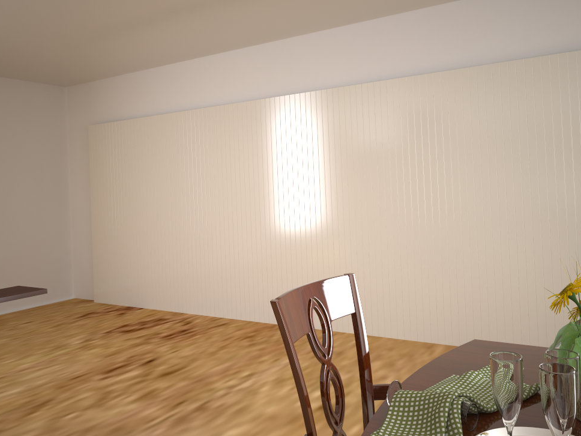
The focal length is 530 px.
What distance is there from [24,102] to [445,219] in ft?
15.1

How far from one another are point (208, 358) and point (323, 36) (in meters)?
2.66

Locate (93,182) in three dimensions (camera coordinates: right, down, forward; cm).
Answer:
(-216, -39, 582)

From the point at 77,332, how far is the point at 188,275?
108cm

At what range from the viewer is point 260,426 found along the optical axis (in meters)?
2.68

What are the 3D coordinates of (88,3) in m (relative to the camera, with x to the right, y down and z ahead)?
(-1.35, -1.43, 3.45)

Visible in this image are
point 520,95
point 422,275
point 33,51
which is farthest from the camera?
point 33,51

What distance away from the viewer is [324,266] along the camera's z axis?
4.35m

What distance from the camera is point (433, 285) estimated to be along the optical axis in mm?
3875

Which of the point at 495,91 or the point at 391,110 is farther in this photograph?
the point at 391,110

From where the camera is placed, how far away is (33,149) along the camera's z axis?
579cm

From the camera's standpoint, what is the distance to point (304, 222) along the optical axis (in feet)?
14.5

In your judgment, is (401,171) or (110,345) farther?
(110,345)

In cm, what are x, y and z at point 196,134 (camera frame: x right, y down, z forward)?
(-89, -79, 499)

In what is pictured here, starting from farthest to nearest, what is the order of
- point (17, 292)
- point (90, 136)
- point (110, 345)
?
point (90, 136), point (110, 345), point (17, 292)

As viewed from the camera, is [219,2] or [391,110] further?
[391,110]

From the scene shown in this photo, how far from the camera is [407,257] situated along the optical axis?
13.0 ft

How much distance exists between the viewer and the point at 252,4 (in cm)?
360

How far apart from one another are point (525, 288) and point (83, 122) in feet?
15.9

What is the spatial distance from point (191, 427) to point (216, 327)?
1.93 meters

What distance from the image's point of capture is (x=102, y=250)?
581 centimetres

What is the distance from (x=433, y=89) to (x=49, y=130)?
434cm

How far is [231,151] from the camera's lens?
4.77 m
